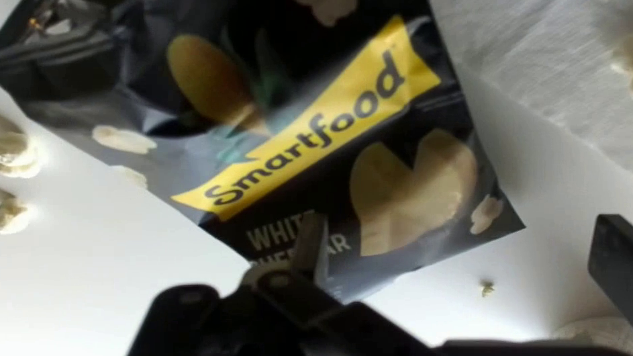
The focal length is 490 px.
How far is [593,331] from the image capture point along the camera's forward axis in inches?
10.88

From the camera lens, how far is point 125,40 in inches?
4.98

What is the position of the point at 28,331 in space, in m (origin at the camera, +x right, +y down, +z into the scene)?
(-0.213, 0.114, 0.390)

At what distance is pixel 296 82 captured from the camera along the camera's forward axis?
13.3cm

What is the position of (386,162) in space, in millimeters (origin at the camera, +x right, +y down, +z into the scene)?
(22, -5, 156)

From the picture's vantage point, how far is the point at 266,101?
0.136 meters

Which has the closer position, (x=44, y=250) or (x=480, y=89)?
(x=480, y=89)

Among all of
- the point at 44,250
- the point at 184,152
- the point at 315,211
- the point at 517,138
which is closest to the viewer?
the point at 184,152

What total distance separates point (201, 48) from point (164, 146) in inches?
1.21

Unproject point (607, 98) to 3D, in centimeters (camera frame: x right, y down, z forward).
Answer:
(10.5, -2.9, 16.8)

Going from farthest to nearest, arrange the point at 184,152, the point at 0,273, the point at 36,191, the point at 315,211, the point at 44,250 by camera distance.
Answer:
the point at 0,273 > the point at 44,250 > the point at 36,191 > the point at 315,211 > the point at 184,152

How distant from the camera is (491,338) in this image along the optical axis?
30.9 centimetres

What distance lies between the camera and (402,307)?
29.4 centimetres

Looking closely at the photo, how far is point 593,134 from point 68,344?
397 millimetres

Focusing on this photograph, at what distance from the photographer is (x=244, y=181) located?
0.157 m

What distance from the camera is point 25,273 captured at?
0.323m

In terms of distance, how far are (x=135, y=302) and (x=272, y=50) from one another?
0.841 feet

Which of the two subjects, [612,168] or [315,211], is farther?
[612,168]

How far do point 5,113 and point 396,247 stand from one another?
0.173 meters

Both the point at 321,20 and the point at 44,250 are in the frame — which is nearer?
the point at 321,20

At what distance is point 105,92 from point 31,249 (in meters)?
0.211

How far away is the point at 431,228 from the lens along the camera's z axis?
17.6 cm

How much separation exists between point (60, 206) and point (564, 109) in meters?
0.243
